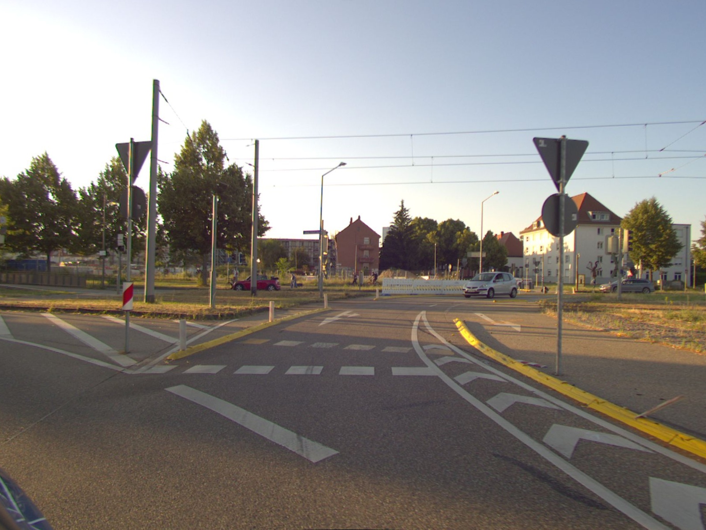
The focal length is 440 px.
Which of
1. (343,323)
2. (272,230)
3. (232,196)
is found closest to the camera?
(343,323)

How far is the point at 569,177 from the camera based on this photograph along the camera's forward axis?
6076 mm

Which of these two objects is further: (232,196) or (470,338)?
(232,196)

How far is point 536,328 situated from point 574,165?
607 centimetres

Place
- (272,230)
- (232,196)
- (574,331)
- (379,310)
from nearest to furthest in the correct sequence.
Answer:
(574,331)
(379,310)
(232,196)
(272,230)

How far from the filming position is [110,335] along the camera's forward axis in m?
10.0

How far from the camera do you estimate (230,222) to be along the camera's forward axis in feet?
136

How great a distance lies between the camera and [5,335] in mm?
10116

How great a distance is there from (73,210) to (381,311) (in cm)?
4331

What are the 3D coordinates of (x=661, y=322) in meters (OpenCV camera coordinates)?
(7.98, 1.44, 11.43)

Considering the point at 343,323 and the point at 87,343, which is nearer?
the point at 87,343

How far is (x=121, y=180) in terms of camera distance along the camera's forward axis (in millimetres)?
43670

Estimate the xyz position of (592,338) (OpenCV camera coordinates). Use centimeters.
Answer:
(509, 152, 939)

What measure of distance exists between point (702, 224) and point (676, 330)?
183 ft

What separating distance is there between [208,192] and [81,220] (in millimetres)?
15028

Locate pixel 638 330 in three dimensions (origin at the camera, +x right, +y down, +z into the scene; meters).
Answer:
(6.46, 1.44, 10.02)

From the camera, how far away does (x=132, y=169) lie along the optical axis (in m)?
7.76

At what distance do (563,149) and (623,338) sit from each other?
5314 mm

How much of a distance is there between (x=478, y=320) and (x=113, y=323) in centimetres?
1043

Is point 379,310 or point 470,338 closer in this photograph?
point 470,338

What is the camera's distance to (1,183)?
1796 inches

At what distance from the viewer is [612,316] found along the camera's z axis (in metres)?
13.3

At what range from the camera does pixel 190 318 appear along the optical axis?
40.9ft
